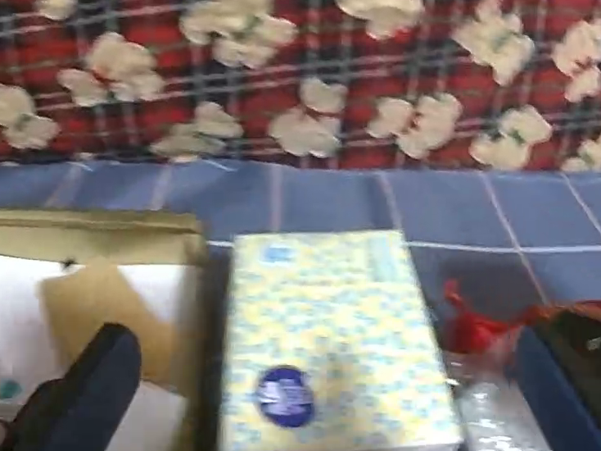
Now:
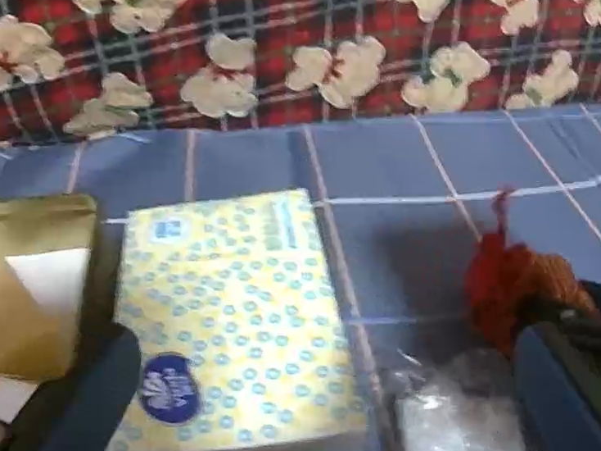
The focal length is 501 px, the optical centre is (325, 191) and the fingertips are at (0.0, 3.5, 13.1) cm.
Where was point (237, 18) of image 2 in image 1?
[332, 65]
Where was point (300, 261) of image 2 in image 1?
[401, 293]
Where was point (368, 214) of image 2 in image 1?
[442, 258]
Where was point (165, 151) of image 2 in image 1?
[249, 181]
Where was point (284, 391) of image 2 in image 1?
[392, 404]
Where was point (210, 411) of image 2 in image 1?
[324, 418]
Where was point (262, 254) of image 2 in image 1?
[367, 284]
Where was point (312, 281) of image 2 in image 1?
[412, 311]
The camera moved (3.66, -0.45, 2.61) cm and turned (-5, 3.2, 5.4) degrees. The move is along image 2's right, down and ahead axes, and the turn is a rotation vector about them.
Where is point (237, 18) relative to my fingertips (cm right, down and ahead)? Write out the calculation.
Match in image 1: (332, 65)
Lens distortion: too large to triangulate
Depth by eye ≈ 33.0 cm
Right of the camera ≈ -6.1 cm
Down from the camera ≈ -12.0 cm
Offset = (right, down, depth) - fingertips = (-6.1, -12.0, 33.0) - (0.0, 3.5, 13.1) = (-6.1, -15.5, 19.9) cm
Is that point where the fingertips would close? no
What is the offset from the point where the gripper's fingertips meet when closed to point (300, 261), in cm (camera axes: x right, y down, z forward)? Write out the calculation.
Match in image 1: (401, 293)
Lens distortion: small
Corrected for the turn = (401, 293) rotated by (5, -3.2, -5.4) degrees = (379, 242)
Disparity in x = 379 - 300 = 79 px
Pixels from centre = 379 - 325 = 54 px
Depth = (focal length * move right - pixels from centre * move ahead) / disparity = (501 * 3.66 - 54 * 2.61) / 79 = (1833.66 - 140.94) / 79 = 1692.72 / 79 = 21.4 cm
Right of the camera = (x - centre x) * depth / focal length = (300 - 325) * 21.4 / 501 = -1.1 cm
Down from the camera = (y - centre y) * depth / focal length = (261 - 191) * 21.4 / 501 = 3.0 cm
Offset = (right, down, depth) - fingertips = (-1.1, 3.0, 21.4) - (0.0, 3.5, 13.1) = (-1.1, -0.5, 8.3) cm
Is that point where the fingertips would close? no
